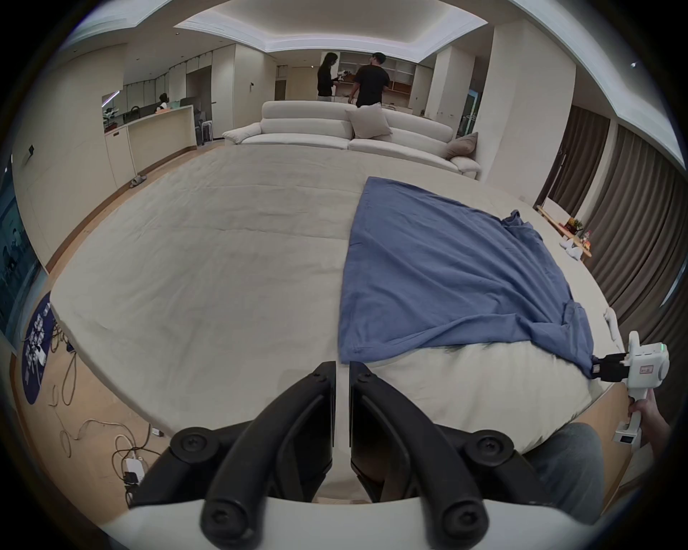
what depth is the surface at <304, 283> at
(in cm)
Roughly 26.5 centimetres
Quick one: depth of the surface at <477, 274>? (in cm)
Roughly 31.6 centimetres
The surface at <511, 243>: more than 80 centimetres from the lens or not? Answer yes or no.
No
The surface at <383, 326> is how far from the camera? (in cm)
Roughly 23.3 centimetres
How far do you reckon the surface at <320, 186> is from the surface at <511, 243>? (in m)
Roughly 0.535 metres
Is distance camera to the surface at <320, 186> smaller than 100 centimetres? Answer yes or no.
Yes
